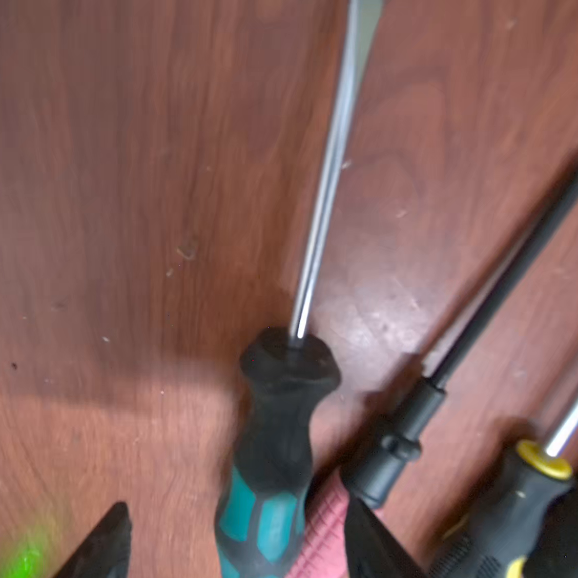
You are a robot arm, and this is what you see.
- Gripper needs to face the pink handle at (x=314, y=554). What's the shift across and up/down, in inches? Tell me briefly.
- Shift 1.0 in right and 1.6 in down.
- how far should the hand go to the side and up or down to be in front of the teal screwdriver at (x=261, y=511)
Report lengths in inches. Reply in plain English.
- Needs 0.2 in right and 0.2 in down to point at the teal screwdriver at (x=261, y=511).
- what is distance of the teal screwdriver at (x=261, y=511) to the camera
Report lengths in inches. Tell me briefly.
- The teal screwdriver at (x=261, y=511) sits about 3.9 in away.
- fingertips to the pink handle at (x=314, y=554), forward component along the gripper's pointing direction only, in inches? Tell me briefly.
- 0.4 in along the approach axis.
